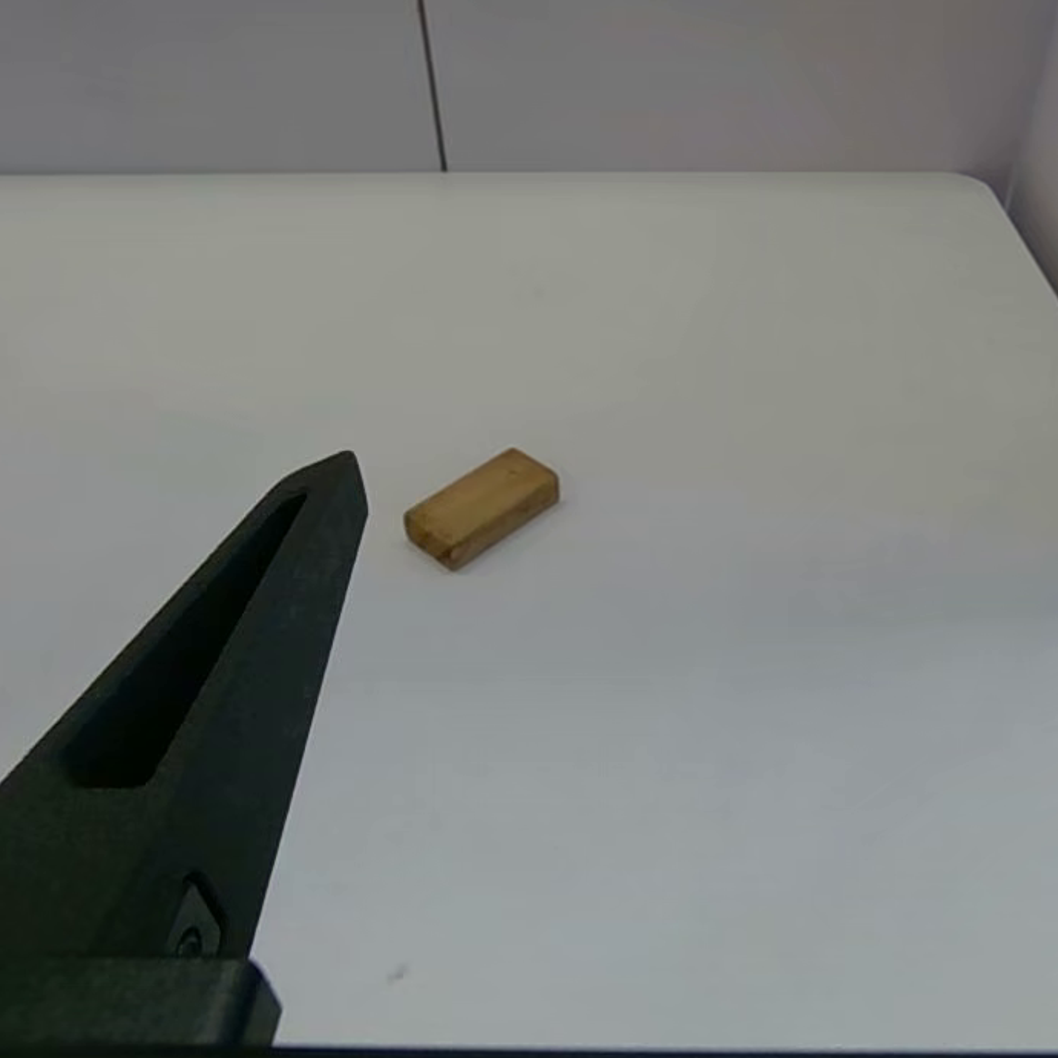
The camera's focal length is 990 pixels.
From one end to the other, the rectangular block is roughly 6 centimetres.
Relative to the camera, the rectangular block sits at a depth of 40 centimetres.
